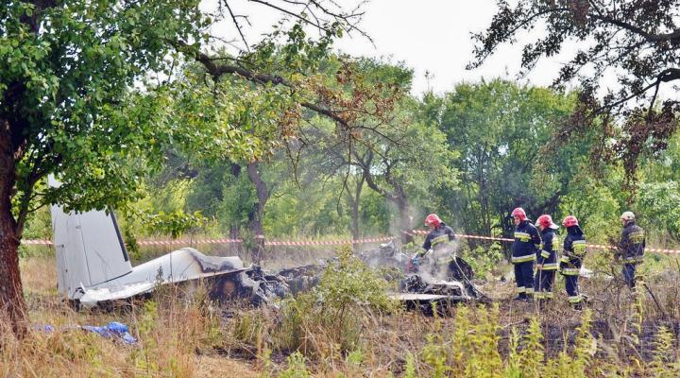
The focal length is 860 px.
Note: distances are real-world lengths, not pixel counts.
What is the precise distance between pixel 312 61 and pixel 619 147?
19.3 feet

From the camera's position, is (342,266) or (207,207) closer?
(342,266)

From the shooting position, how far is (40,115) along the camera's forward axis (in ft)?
29.9

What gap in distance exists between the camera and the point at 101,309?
40.3 ft

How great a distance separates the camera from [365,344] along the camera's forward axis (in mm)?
8133

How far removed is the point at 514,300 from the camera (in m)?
13.4

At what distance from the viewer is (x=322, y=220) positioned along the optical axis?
43.9 metres

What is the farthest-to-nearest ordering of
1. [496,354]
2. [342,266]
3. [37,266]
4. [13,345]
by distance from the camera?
[37,266]
[342,266]
[13,345]
[496,354]

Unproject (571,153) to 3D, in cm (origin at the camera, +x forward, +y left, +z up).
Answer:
(3017, -811, 124)

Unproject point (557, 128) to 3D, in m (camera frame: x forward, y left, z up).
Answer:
(16.08, -4.06, 1.14)

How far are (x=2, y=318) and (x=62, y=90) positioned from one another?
238cm

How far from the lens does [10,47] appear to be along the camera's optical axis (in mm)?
8195

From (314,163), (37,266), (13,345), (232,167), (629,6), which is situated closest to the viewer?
(13,345)

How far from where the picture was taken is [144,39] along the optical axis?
380 inches

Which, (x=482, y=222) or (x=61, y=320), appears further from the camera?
(x=482, y=222)

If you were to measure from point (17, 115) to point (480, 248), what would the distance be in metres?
11.8

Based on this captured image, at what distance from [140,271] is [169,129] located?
5.61 metres

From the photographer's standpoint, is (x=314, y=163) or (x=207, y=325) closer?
(x=207, y=325)

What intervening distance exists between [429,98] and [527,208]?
5874 mm

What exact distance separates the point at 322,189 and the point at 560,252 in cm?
1573

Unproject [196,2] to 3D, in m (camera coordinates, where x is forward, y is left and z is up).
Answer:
(11.12, 1.85, 2.41)

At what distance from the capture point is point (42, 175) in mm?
9578

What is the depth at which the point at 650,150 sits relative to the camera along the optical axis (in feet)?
47.9
